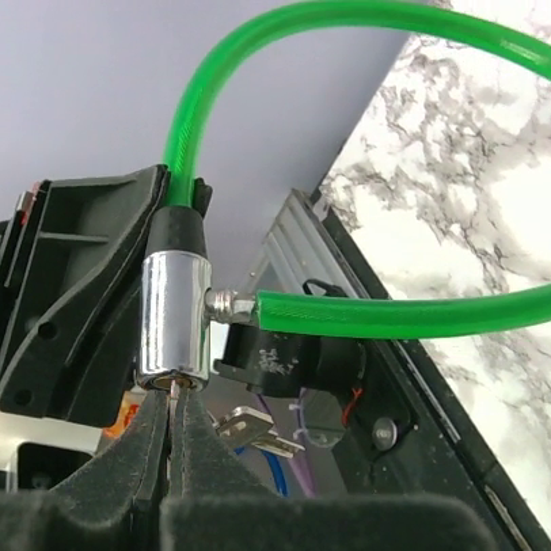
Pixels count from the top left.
Find the distance between the chrome cylinder at column 175, row 277 and the camera. (Unit: cm) Round it. Spell it out.
sixteen centimetres
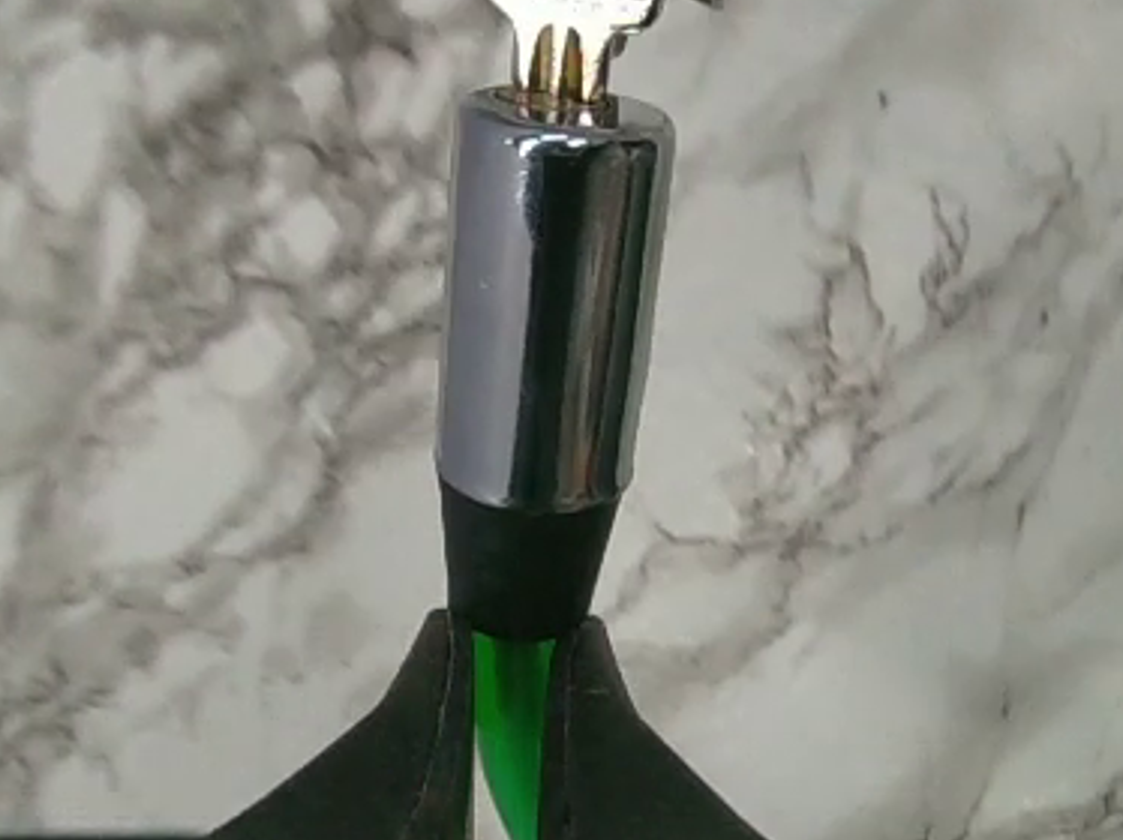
Find the distance between the chrome cylinder at column 556, row 196 and the camera. (Unit: cm) Round it. Spell it out.
eleven centimetres
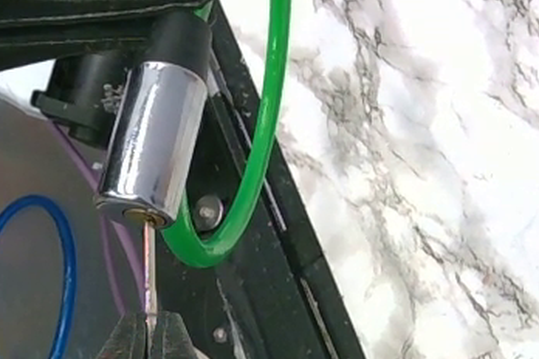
Find the distance between the chrome cylinder and the camera. (Unit: cm) Round it. Spell it out.
fifteen centimetres
